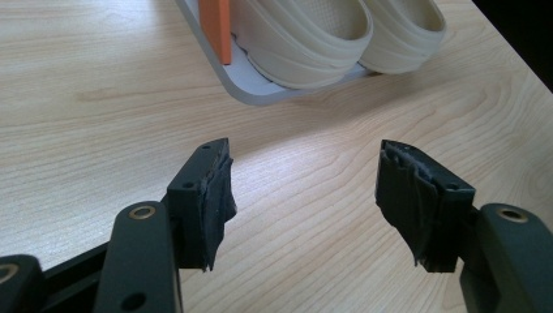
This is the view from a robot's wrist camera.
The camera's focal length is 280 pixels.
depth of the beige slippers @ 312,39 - 18cm
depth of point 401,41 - 23cm
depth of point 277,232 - 17cm
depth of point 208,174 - 8cm
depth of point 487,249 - 6cm
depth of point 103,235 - 14cm
